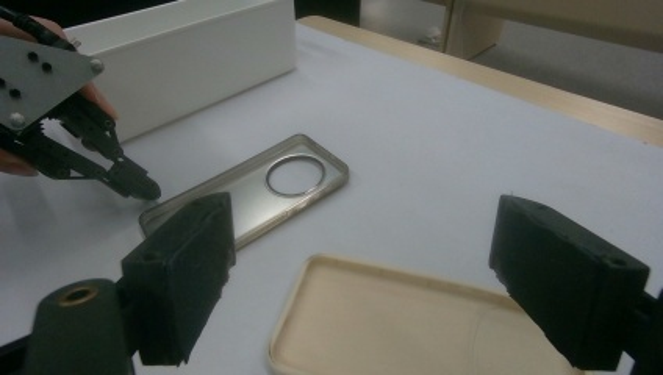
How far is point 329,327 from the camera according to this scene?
0.21 meters

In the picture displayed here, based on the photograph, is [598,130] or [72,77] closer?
[72,77]

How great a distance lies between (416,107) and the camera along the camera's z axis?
38.3 centimetres

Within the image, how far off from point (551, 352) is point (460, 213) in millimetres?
110

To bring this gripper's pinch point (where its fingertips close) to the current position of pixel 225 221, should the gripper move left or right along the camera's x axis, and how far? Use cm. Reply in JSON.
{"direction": "left", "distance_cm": 3.6}

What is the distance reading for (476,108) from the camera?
1.230 ft

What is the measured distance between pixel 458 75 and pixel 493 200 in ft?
0.89

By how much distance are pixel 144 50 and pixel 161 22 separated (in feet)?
0.36

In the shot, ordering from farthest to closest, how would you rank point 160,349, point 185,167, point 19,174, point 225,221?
point 185,167 → point 19,174 → point 225,221 → point 160,349

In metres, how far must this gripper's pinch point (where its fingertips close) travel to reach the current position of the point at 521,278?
0.05

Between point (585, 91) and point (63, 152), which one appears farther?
point (585, 91)

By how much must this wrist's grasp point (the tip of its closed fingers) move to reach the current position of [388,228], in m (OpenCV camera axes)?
(0.035, 0.025, 0.149)

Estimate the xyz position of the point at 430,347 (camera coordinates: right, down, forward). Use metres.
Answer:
(0.058, 0.092, 0.195)

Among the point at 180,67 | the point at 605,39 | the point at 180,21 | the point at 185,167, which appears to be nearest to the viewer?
the point at 185,167

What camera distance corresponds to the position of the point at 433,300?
8.49 inches

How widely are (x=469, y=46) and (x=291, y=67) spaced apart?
6.253 feet

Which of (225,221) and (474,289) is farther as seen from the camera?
(474,289)

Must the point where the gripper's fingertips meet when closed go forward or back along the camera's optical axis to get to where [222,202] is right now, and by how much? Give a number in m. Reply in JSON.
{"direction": "back", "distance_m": 0.025}

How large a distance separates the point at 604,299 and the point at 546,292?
0.045 ft

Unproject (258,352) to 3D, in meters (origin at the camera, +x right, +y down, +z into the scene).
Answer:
(-0.043, 0.097, 0.200)

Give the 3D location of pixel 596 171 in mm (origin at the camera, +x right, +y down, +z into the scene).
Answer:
(230, -14, 292)

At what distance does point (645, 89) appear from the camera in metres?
1.69

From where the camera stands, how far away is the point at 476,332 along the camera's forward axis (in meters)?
0.20

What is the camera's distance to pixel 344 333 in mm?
204

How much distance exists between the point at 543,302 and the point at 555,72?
2.27m

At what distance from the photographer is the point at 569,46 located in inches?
83.23

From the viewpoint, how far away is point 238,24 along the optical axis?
377 mm
